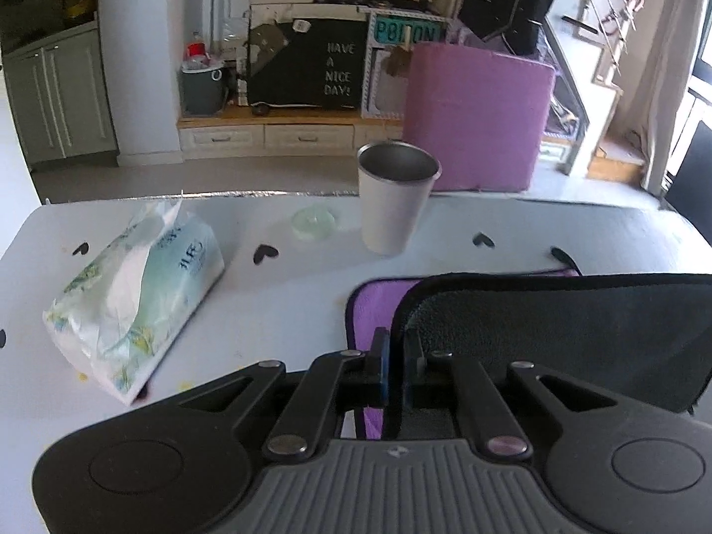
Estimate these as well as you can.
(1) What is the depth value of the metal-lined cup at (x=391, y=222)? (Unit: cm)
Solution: 37.4 centimeters
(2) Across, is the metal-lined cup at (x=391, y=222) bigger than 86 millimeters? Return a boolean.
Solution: false
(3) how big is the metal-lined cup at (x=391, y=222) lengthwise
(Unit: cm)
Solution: 11.7 centimeters
